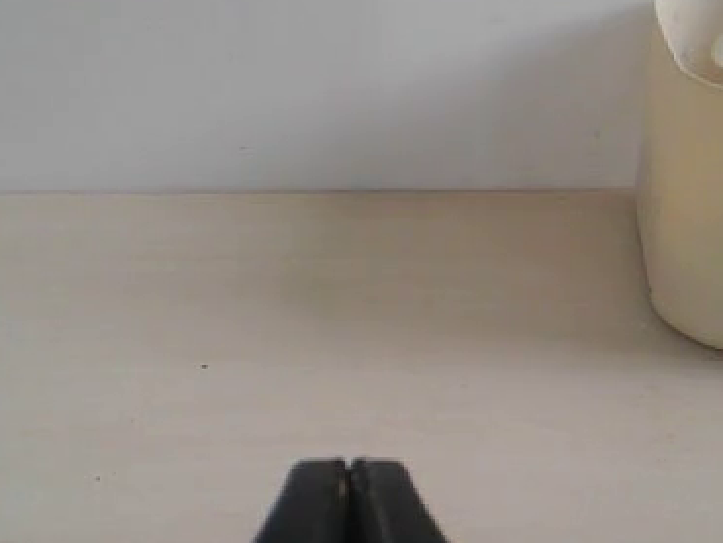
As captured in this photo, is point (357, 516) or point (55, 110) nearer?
point (357, 516)

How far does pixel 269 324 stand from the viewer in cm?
53.7

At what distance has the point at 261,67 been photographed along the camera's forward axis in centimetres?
64.7

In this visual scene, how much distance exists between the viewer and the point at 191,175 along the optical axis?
683mm

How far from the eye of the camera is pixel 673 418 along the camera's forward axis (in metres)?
0.471

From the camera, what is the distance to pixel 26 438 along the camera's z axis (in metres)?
0.445

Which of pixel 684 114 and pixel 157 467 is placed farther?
pixel 684 114

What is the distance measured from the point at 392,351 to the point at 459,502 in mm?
118

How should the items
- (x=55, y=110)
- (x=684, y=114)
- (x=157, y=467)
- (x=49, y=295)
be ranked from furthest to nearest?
(x=55, y=110), (x=49, y=295), (x=684, y=114), (x=157, y=467)

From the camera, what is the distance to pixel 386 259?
1.994 feet

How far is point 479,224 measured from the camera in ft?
2.151

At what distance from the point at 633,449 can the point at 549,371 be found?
6.9 cm

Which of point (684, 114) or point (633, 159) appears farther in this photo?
point (633, 159)

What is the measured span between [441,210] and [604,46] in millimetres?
155

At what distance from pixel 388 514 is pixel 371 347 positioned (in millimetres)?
419

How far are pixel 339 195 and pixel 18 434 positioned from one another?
312 mm

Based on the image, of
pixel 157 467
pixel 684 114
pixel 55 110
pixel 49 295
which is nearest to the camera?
pixel 157 467

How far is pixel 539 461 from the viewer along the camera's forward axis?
438mm

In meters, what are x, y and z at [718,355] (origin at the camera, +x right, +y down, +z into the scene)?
(0.190, 0.045, 0.520)

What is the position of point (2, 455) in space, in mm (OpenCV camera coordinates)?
(-161, 83, 433)

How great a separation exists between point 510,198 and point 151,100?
0.853 feet

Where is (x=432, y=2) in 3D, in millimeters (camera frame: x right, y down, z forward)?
(46, -176, 633)

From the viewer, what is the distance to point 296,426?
45.7cm
